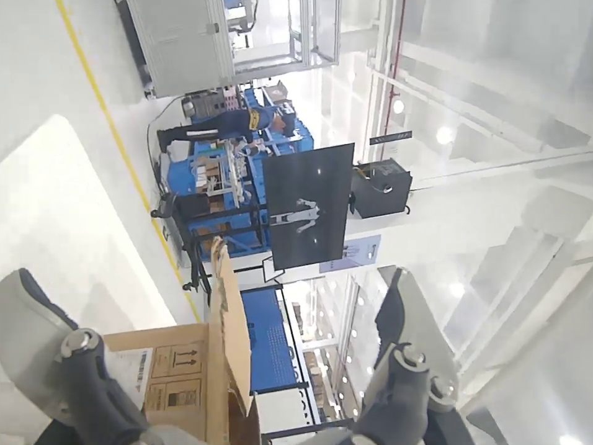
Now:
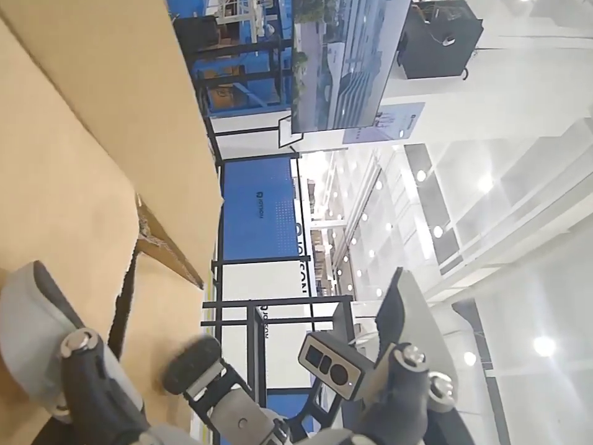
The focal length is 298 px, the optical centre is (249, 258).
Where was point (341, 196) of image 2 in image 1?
[327, 315]
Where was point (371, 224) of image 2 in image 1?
[362, 340]
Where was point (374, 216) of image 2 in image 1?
[363, 331]
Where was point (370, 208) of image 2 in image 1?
[357, 323]
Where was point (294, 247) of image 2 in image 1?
[291, 373]
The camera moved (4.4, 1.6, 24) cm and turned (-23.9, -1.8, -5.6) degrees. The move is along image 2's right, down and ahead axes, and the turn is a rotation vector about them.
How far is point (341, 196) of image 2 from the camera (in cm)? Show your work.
In image 1: (327, 315)
Lens distortion: small
With the camera's turn undone = (327, 315) rotated by (23.9, 1.8, 5.6) degrees = (338, 197)
Disparity in x = 338 - 341 = -3 px, too small to triangulate
Depth by eye: about 639.6 cm
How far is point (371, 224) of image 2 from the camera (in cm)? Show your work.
In image 1: (362, 340)
Lens distortion: small
With the camera's turn undone = (362, 340) rotated by (23.9, 1.8, 5.6) degrees = (367, 225)
Disparity in x = 367 - 371 = -4 px, too small to triangulate
Depth by eye: about 606.8 cm
